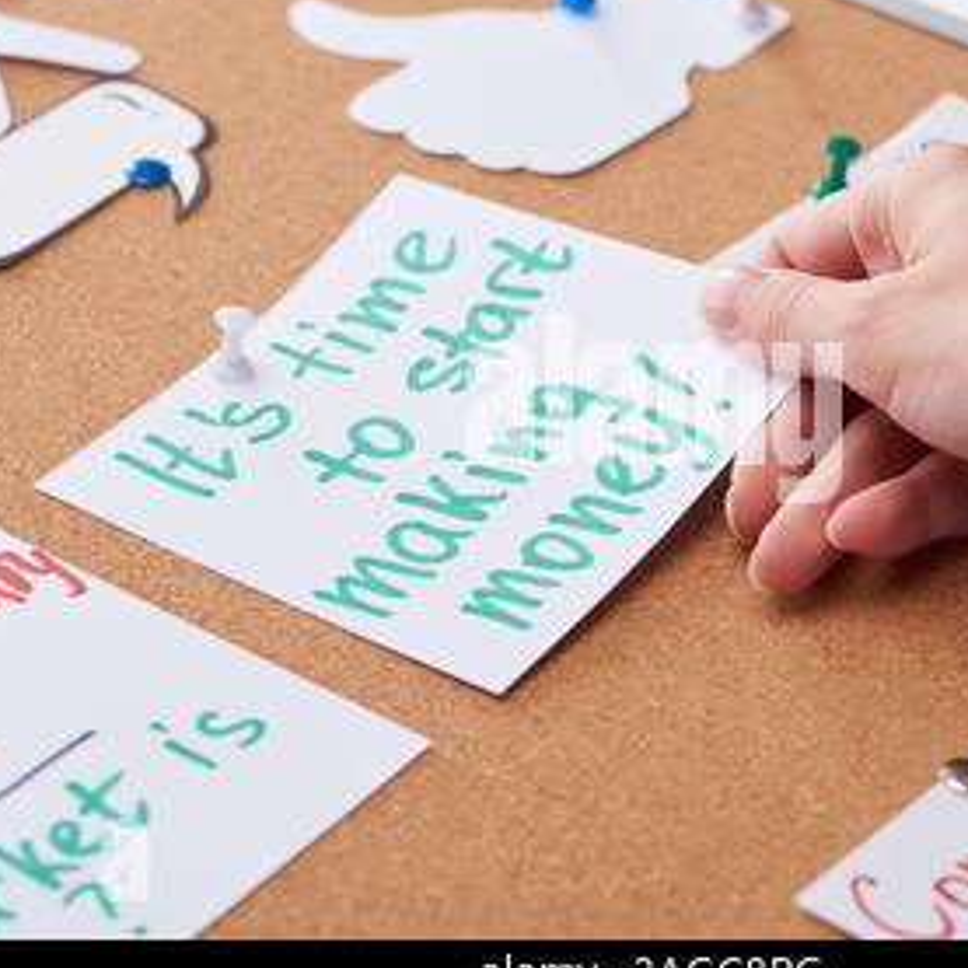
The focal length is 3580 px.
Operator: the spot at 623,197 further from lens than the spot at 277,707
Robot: Yes
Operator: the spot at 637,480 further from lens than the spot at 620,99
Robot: No
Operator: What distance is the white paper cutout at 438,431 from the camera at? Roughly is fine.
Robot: 0.74m
